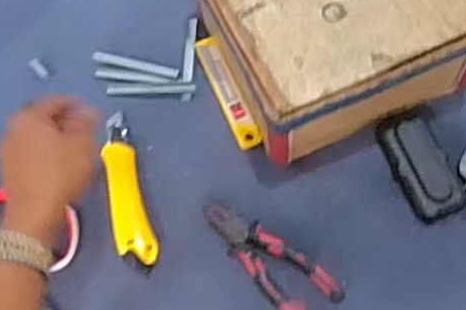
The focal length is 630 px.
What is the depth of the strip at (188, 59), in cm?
71.4
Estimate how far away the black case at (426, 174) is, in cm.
62.5
